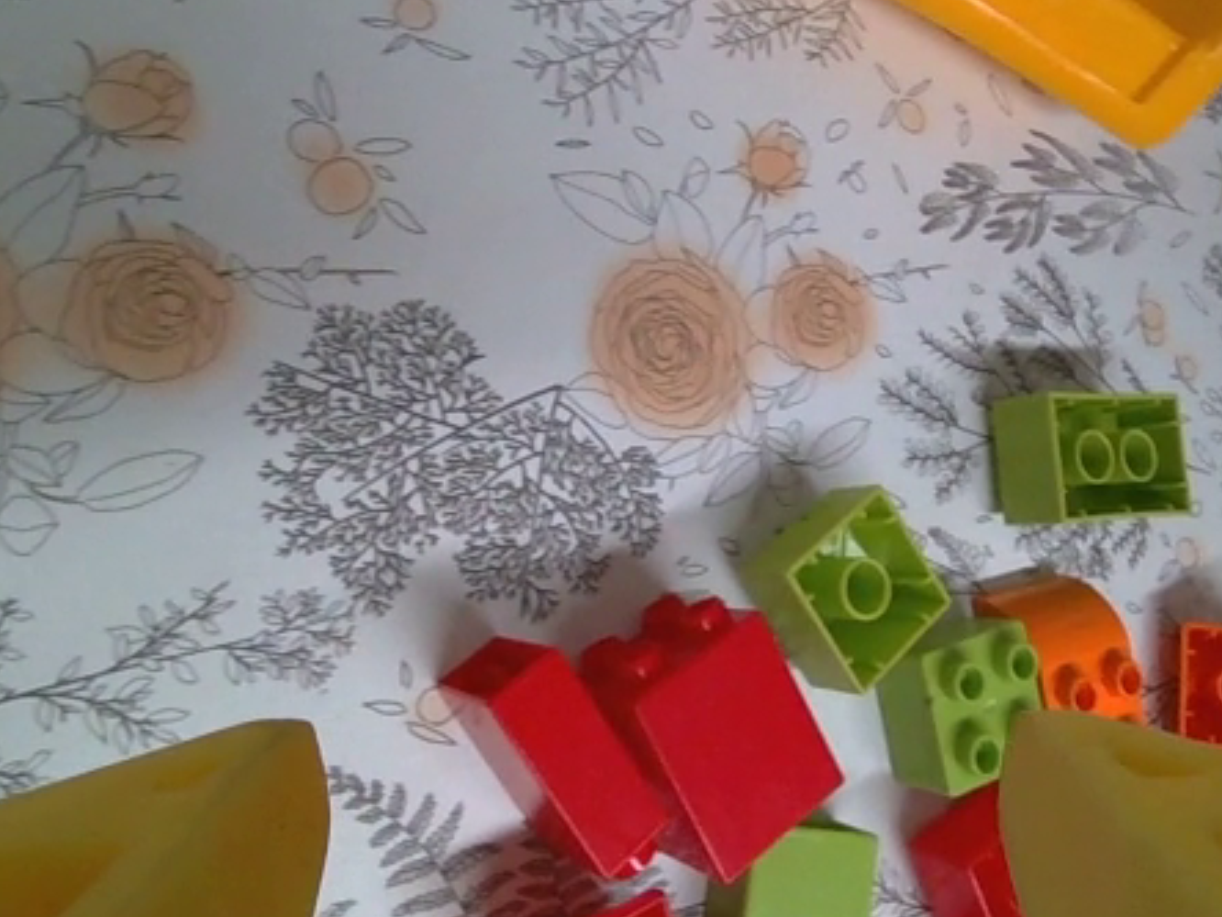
At its longest, the red lego at 700,698 measures roughly 49mm.
In reality, the red lego at 700,698 is 33mm wide.
Looking through the camera, the red lego at 700,698 is about 194mm away.
The red plastic brick at 529,711 lies at a distance from the red lego at 700,698 of about 33mm.
